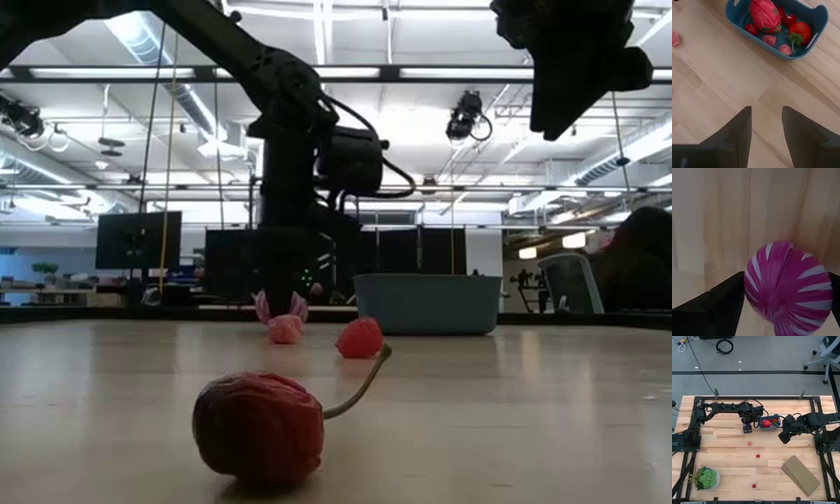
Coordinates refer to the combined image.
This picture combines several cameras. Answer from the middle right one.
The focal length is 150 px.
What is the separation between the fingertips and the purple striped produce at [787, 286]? 0.026 m
